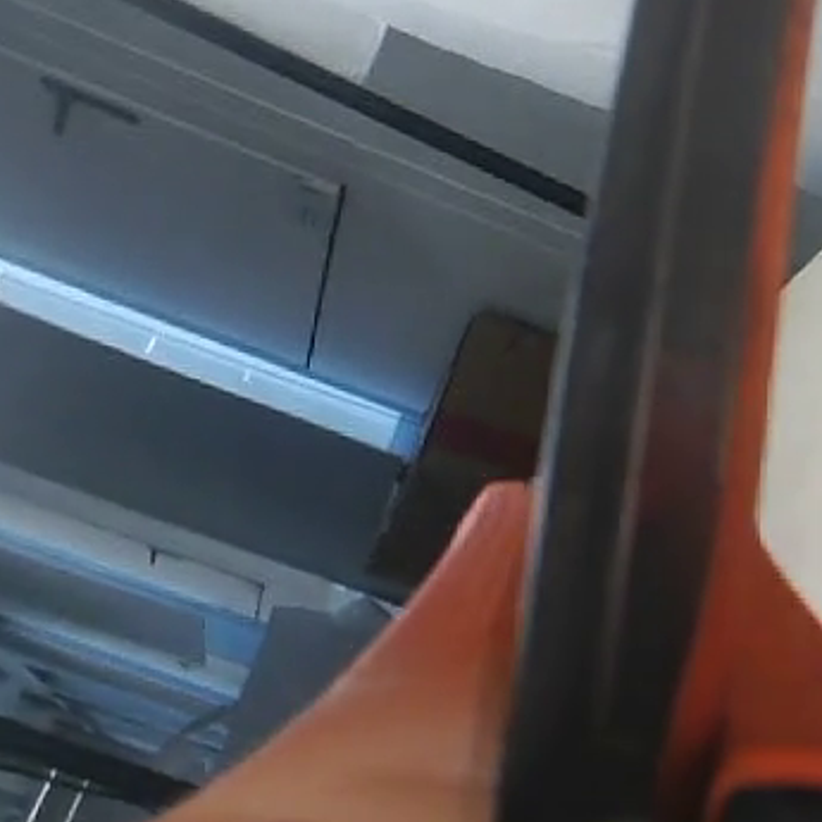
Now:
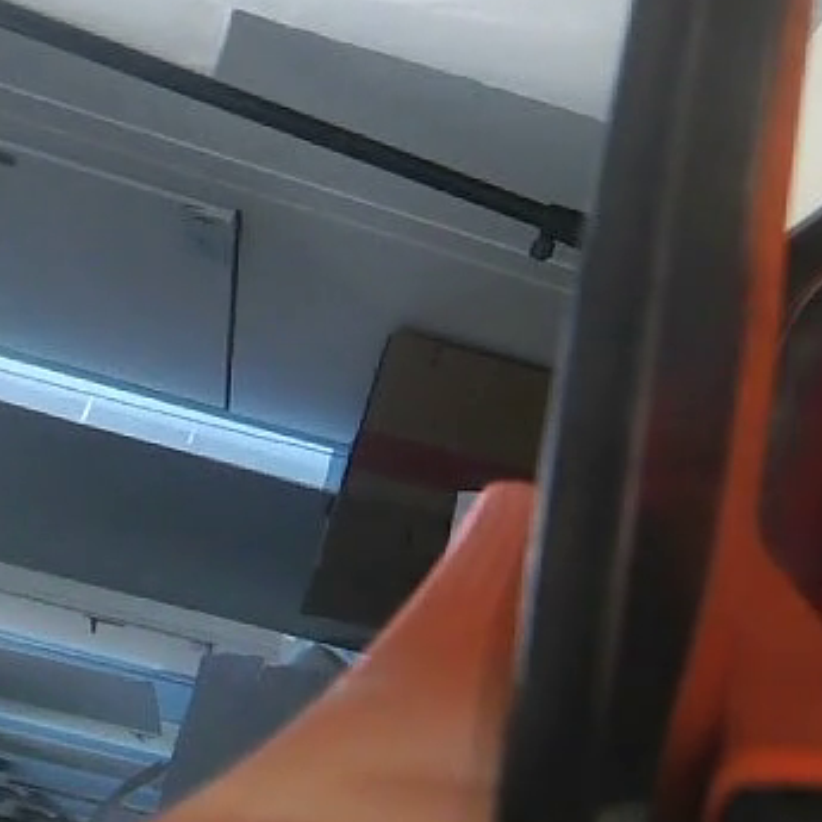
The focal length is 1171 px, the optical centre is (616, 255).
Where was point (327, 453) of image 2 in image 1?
[394, 418]
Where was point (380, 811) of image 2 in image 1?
on the gripper
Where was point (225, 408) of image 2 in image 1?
[304, 365]
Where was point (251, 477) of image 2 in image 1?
[323, 435]
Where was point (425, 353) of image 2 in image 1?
[506, 337]
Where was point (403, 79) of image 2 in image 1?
[542, 105]
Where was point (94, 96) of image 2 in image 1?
[219, 68]
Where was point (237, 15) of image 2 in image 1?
[391, 32]
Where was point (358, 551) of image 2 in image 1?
[425, 520]
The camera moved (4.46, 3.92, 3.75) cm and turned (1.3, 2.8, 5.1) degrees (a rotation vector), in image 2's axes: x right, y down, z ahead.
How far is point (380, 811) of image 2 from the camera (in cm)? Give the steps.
Match in image 1: it moves with the camera, so can't triangulate
Estimated depth ≈ 6.3 cm
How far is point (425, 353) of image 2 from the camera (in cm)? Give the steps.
Match in image 1: (506, 337)
Lens distortion: small
With the camera's turn undone = (506, 337) rotated by (-1.3, -2.8, -5.1) degrees = (457, 376)
Disparity in x = 457 - 425 = 32 px
Pixels from centre = 457 - 616 = -159 px
Depth = (focal length · move right - pixels from centre · move ahead) / disparity = (1171 · 4.46 - (-159) · 3.75) / 32 = (5222.66 - (-596.25)) / 32 = 5818.91 / 32 = 181.8 cm
